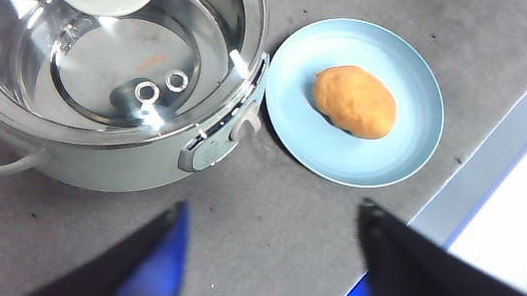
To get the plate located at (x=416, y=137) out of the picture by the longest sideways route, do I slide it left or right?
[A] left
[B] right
[A] left
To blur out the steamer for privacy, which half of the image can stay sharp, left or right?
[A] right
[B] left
[A] right
